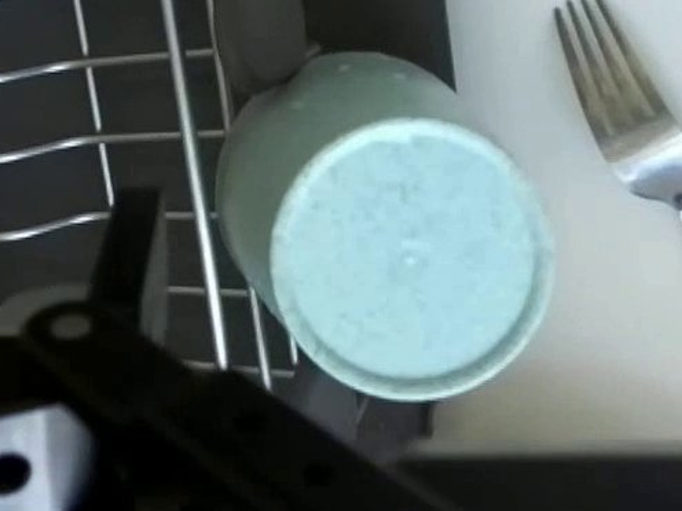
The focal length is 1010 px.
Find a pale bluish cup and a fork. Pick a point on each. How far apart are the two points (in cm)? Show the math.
Pale bluish cup: at (381, 217), depth: about 19.7 cm
Fork: at (649, 151), depth: about 34.6 cm
Offset across the image: about 11.2 cm
Depth offset = 34.6 - 19.7 = 14.9 cm
Total distance = sqrt(offset across the image^2 + depth offset^2) = sqrt(11.2^2 + 14.9^2) = 18.6 cm
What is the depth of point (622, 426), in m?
0.372
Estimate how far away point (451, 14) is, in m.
0.370
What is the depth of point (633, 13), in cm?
34.1
